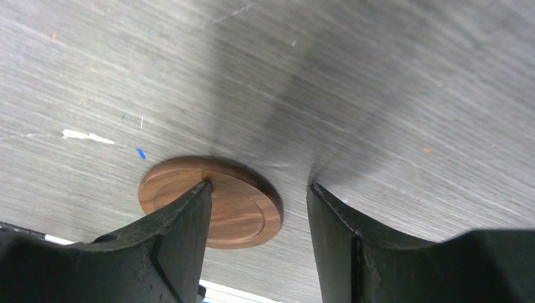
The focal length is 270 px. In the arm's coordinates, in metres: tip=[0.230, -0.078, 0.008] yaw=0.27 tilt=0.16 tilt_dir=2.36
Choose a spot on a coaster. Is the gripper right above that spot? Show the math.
Coaster: at (246, 222)
Where the gripper would land: (258, 187)
Gap right in the image ≈ -0.008 m
Gap up in the image ≈ -0.033 m
Image right, in the arm's axes = (cos(yaw), sin(yaw)) = (cos(0.27), sin(0.27)) = (0.964, 0.267)
Image up, in the arm's axes = (-sin(yaw), cos(yaw)) = (-0.267, 0.964)
Move = gap right · image right + gap up · image up = -0.008 · (0.964, 0.267) + (-0.033) · (-0.267, 0.964) = (0.001, -0.034) m
Target = tip + move = (0.230, -0.078) + (0.001, -0.034) = (0.231, -0.112) m
Length of the move = √(0.001² + (-0.034)²) = 0.034 m
Lined up (within 0.02 m)? 0.034 ≥ 0.02, so no
